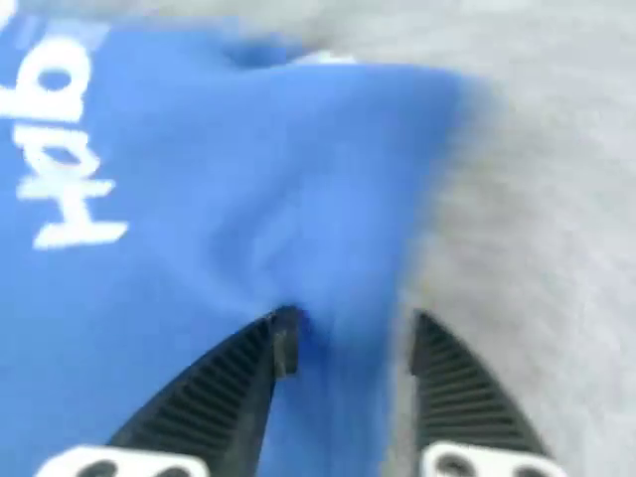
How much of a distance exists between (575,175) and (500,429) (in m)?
0.133

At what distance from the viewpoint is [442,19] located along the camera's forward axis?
0.484 feet

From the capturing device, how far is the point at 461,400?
3.63 inches

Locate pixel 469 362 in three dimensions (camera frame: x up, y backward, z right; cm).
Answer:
(-2.9, -10.4, 3.6)

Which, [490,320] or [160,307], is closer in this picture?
[160,307]

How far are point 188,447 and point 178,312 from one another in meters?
0.064

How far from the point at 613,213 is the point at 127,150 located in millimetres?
188

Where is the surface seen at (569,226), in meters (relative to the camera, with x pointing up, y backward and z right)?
(0.004, -0.185, 0.104)

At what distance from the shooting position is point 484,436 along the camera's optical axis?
8.2cm

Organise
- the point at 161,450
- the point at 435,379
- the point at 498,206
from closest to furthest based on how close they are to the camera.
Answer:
1. the point at 161,450
2. the point at 435,379
3. the point at 498,206

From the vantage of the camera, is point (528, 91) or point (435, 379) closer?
point (435, 379)

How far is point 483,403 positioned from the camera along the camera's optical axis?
0.091 metres

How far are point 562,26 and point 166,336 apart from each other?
0.172m

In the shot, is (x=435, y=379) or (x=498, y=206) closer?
(x=435, y=379)

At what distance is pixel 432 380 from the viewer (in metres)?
0.100

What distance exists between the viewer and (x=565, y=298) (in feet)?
0.629

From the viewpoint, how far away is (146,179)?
0.131 meters

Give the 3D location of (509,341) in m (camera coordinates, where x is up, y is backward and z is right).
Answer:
(-0.044, -0.189, 0.081)

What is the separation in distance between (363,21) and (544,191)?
9.6 centimetres

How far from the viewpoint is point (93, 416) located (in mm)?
137

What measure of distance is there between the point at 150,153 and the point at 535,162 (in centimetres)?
13.7

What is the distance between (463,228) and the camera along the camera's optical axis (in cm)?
17.1

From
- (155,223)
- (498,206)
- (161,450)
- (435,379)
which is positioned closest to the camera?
(161,450)
